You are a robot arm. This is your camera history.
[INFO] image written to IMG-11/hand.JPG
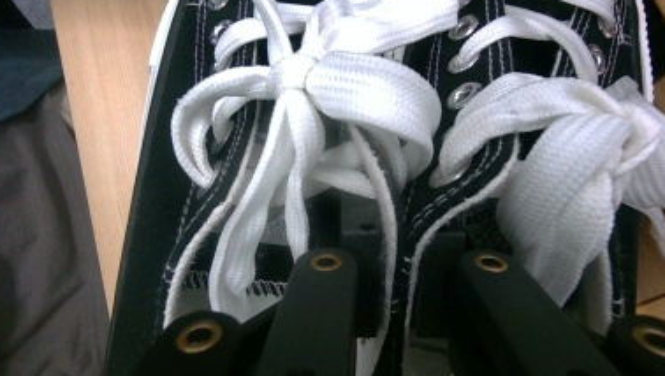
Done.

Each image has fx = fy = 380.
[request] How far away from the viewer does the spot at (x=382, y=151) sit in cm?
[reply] About 9.1 centimetres.
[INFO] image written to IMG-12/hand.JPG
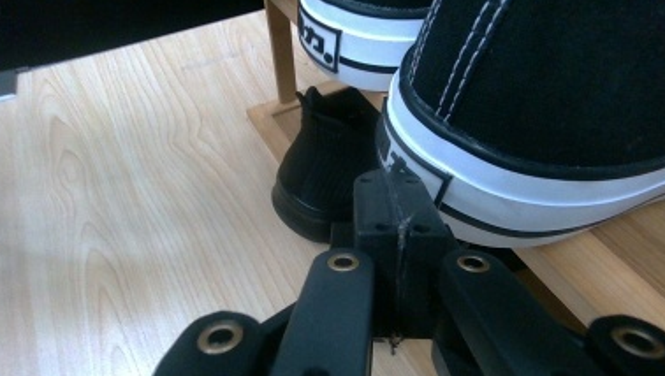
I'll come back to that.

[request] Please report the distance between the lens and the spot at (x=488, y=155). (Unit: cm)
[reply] About 9.8 centimetres.
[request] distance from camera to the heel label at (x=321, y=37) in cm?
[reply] About 14.3 centimetres.
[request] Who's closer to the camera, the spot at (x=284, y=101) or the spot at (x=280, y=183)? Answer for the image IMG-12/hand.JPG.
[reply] The spot at (x=280, y=183).
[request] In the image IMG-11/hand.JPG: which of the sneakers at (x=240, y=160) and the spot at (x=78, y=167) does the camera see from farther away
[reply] The spot at (x=78, y=167).
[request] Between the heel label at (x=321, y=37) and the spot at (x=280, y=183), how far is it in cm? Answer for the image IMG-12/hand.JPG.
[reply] About 17.0 centimetres.
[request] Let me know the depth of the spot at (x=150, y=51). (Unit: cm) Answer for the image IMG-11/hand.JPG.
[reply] About 32.9 centimetres.
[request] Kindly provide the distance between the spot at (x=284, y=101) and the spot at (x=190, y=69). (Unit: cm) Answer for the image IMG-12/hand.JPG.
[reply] About 14.1 centimetres.
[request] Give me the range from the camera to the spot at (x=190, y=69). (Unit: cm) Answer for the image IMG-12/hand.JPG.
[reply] About 46.6 centimetres.
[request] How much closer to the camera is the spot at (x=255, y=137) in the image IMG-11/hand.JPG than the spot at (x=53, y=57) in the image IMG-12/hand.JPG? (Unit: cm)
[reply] 48.2 centimetres.
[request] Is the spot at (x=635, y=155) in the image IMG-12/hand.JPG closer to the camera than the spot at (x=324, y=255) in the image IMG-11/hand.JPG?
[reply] Nope.
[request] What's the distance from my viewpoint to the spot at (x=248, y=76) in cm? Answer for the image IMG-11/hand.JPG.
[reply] About 9.4 centimetres.
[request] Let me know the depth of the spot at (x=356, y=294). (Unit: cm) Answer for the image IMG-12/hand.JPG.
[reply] About 6.7 centimetres.
